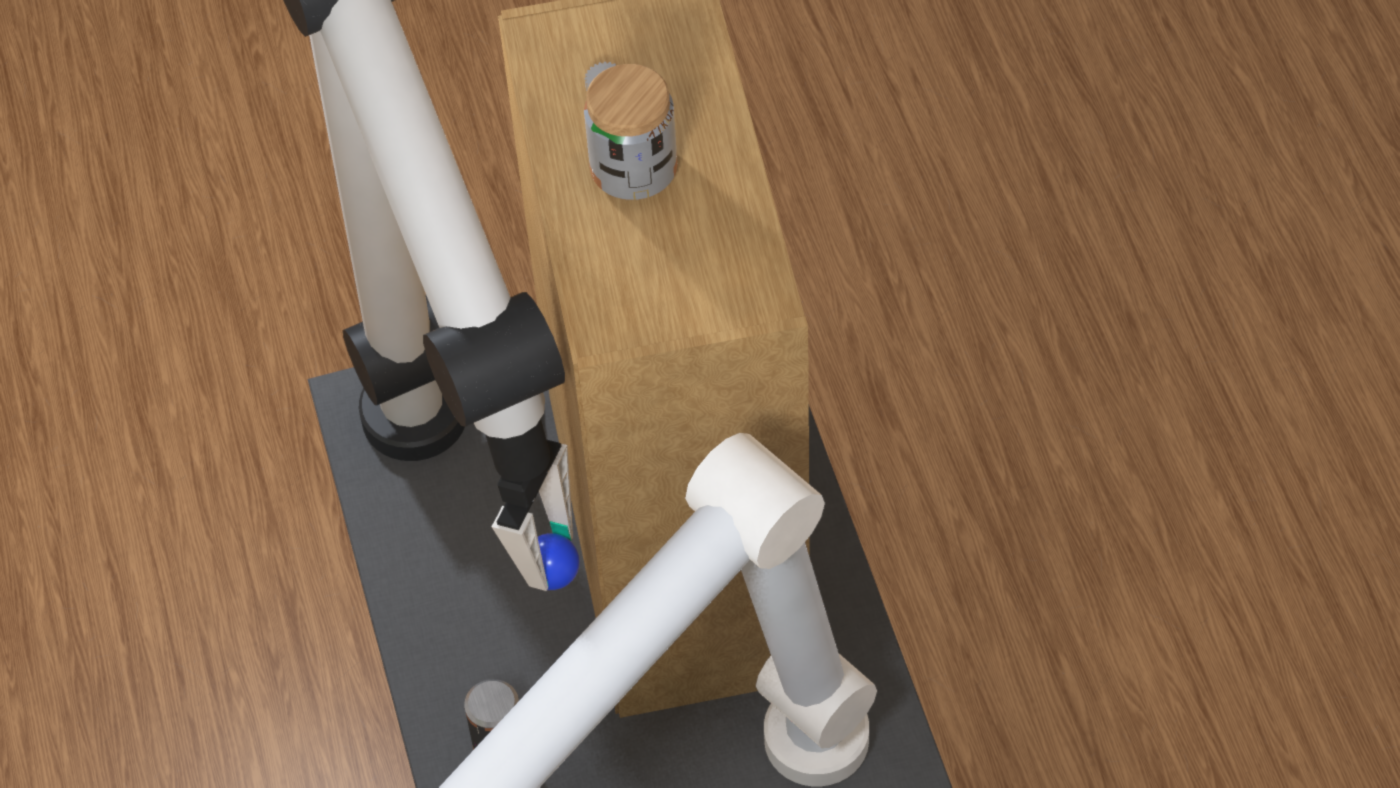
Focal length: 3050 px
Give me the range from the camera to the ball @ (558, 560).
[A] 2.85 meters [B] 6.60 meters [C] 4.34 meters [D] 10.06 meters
[A] 2.85 meters
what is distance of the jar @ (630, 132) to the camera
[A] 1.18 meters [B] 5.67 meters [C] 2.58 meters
[C] 2.58 meters
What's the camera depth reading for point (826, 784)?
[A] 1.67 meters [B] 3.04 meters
[B] 3.04 meters
